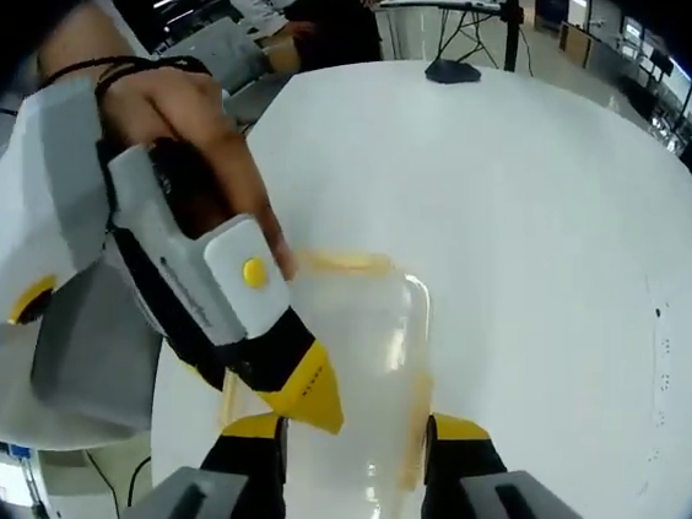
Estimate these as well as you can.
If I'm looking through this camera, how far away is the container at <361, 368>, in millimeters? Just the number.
191
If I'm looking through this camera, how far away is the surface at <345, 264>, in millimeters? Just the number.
233
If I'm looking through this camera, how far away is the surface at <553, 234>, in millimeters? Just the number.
199
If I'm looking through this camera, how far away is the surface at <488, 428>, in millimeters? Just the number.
144
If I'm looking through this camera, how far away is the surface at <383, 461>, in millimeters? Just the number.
152
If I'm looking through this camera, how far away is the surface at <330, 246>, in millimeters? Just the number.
248
